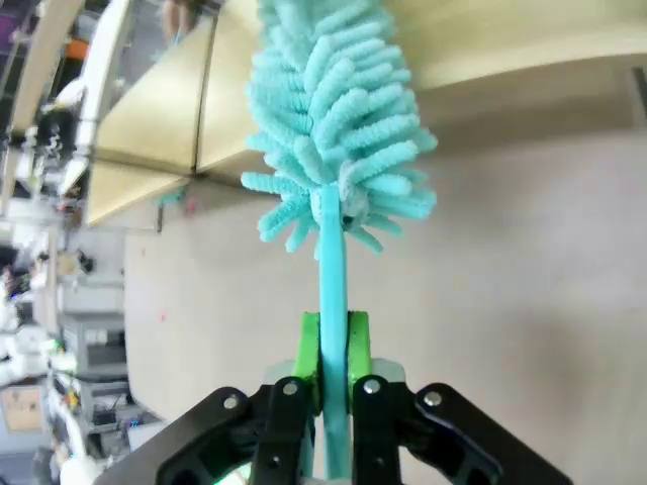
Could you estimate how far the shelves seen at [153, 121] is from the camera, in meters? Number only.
0.409
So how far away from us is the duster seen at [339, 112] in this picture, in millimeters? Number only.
146
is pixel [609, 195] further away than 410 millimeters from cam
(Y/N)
N
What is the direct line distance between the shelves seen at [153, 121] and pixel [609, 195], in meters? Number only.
0.503
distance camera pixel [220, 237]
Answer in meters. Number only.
0.565
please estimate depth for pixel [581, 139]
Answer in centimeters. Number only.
25.4
